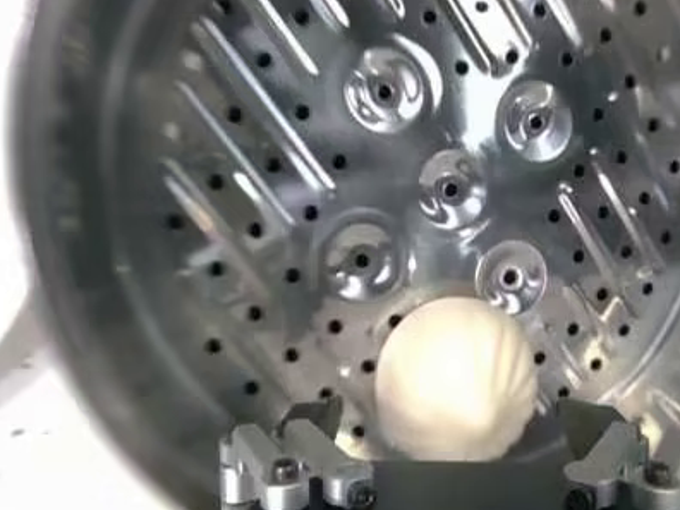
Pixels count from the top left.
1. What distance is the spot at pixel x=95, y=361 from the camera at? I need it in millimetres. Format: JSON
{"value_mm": 177}
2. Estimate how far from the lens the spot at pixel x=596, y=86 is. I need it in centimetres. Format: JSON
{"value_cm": 25.5}
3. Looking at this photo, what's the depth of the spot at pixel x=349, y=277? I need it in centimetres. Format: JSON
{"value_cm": 25.2}
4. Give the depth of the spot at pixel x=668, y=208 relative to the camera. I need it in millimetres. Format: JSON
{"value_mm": 269}
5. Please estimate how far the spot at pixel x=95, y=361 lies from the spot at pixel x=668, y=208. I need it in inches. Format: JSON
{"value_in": 10.4}
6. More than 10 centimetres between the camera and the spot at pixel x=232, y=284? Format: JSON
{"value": true}
